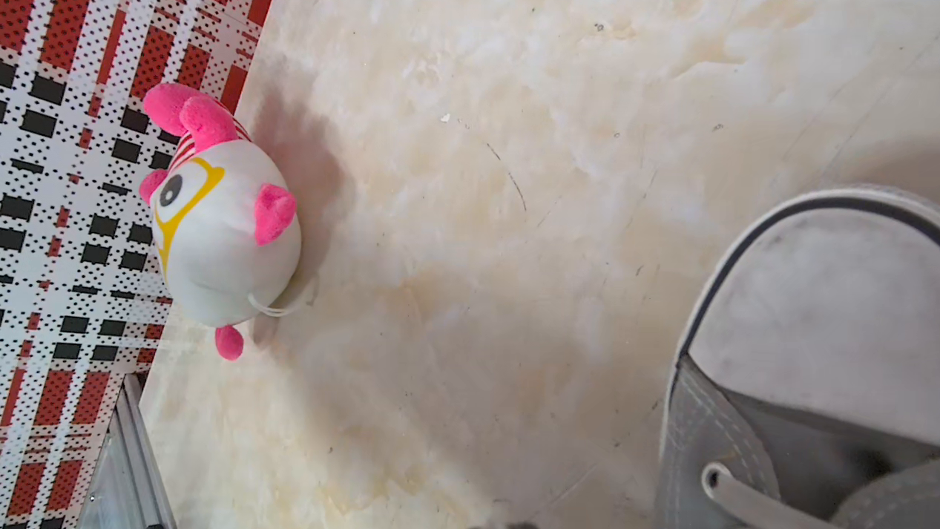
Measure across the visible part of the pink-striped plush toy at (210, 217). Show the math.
Real size ≈ 9.1 cm
Edges: (157, 233), (293, 194)
Size in pixels = √((293 − 157)² + (233 − 194)²) = 141 px
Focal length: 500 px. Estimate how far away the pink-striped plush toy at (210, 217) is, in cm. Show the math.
Depth = focal length × real size / size in pixels = 500 × 9.1 / 141 = 32.3 cm
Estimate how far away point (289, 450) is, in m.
0.341
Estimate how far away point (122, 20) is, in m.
0.480
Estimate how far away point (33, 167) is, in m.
0.480
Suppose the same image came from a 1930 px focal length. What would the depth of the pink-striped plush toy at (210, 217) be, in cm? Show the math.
Depth = focal length × real size / size in pixels = 1930 × 9.1 / 141 = 124.6 cm
